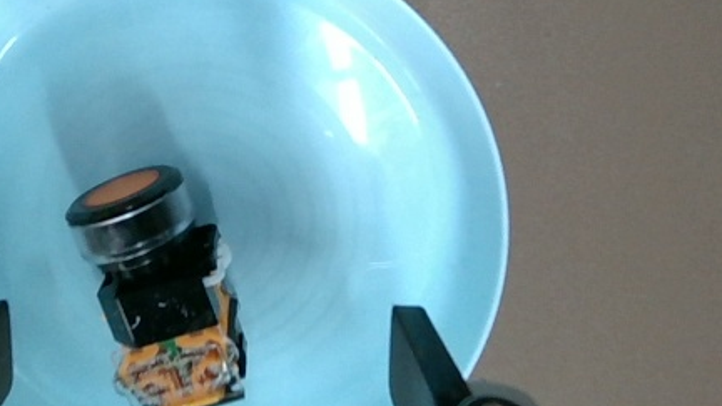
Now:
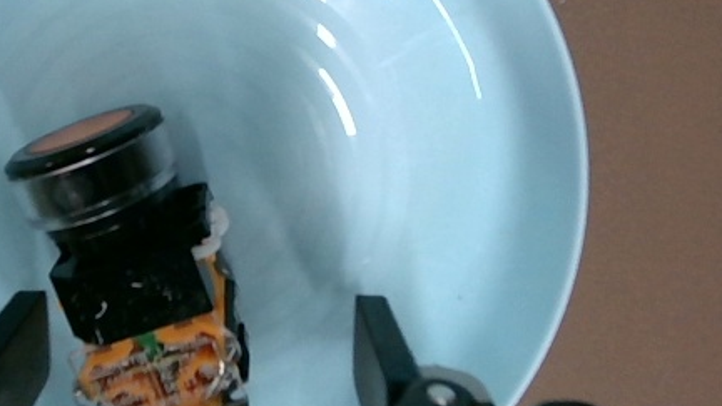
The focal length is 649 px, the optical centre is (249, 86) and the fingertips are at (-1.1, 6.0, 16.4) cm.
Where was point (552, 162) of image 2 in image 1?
[483, 211]
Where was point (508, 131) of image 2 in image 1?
[451, 185]
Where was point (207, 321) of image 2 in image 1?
[213, 332]
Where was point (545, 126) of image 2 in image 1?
[478, 183]
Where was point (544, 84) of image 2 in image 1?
[476, 152]
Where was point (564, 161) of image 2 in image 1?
[491, 210]
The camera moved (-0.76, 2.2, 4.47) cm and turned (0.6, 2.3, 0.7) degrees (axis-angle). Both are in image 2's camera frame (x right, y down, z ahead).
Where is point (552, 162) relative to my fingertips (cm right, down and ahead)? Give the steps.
Same point in image 1: (483, 211)
Lens distortion: small
With the camera's turn undone = (483, 211) rotated by (-0.6, -2.3, -0.7) degrees = (456, 214)
Disparity in x = 456 − 552 = -96 px
Pixels from centre = 456 − 249 = 207 px
Depth = (focal length × move right − pixels from centre × move ahead) / disparity = (649 × (-0.76) − 207 × 4.47) / (-96) = (-493.24 − 925.29) / (-96) = -1418.53 / (-96) = 14.8 cm
Right of the camera = (x − centre x) × depth / focal length = (552 − 249) × 14.8 / 649 = 6.9 cm
Down from the camera = (y − centre y) × depth / focal length = (162 − 86) × 14.8 / 649 = 1.7 cm
Offset = (right, down, depth) − fingertips = (6.9, 1.7, 14.8) − (-1.1, 6.0, 16.4) = (8.0, -4.3, -1.6) cm
If I closed now, would that point be between the fingertips? no
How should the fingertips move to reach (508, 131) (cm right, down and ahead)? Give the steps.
Same point in image 1: (451, 185)
Lens distortion: small
With the camera's turn undone = (451, 185) rotated by (-0.6, -2.3, -0.7) degrees = (424, 188)
Disparity in x = 424 − 508 = -84 px
Pixels from centre = 424 − 249 = 175 px
Depth = (focal length × move right − pixels from centre × move ahead) / disparity = (649 × (-0.76) − 175 × 4.47) / (-84) = (-493.24 − 782.25) / (-84) = -1275.49 / (-84) = 15.2 cm
Right of the camera = (x − centre x) × depth / focal length = (508 − 249) × 15.2 / 649 = 6.1 cm
Down from the camera = (y − centre y) × depth / focal length = (131 − 86) × 15.2 / 649 = 1.1 cm
Offset = (right, down, depth) − fingertips = (6.1, 1.1, 15.2) − (-1.1, 6.0, 16.4) = (7.2, -4.9, -1.2) cm
If I closed now, would that point be between the fingertips? no
